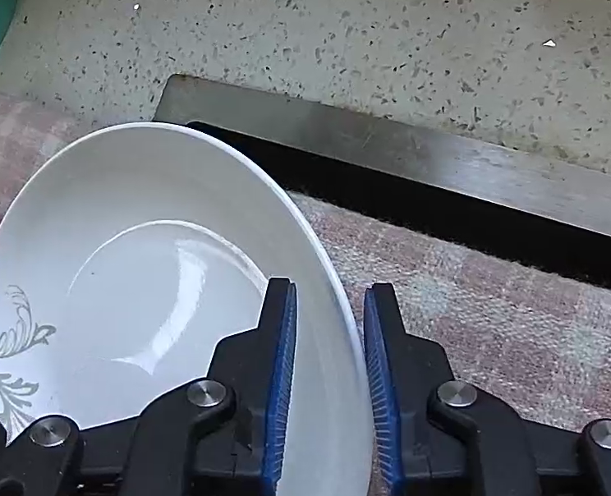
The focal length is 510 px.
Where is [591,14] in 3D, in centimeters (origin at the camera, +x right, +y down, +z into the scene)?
(10.7, -8.3, 15.2)

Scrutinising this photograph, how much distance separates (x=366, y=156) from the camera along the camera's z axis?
0.184 meters

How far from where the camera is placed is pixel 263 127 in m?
0.205

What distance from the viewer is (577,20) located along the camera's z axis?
0.507ft

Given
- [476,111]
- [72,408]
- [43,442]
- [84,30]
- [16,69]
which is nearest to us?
[43,442]

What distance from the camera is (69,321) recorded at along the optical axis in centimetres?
20.1

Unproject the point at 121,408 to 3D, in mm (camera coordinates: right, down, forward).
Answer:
(-72, 66, 186)

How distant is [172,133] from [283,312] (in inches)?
2.92

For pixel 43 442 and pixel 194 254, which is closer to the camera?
pixel 43 442

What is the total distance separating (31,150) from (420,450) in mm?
239

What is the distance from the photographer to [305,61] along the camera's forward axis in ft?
0.666

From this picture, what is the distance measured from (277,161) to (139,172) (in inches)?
2.27

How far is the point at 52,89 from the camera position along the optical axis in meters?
0.280

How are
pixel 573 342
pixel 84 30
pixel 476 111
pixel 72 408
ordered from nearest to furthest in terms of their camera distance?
pixel 573 342
pixel 476 111
pixel 72 408
pixel 84 30

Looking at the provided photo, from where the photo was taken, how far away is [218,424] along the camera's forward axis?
7.9 centimetres

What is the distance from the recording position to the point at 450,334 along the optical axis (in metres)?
0.141

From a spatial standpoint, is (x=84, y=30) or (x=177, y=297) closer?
(x=177, y=297)

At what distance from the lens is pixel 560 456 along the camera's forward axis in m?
0.071

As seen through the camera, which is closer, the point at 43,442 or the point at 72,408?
the point at 43,442

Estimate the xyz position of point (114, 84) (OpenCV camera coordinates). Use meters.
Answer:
(-0.106, -0.087, 0.253)

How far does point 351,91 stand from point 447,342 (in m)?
0.106

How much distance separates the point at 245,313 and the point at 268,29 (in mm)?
128

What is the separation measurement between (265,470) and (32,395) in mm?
177
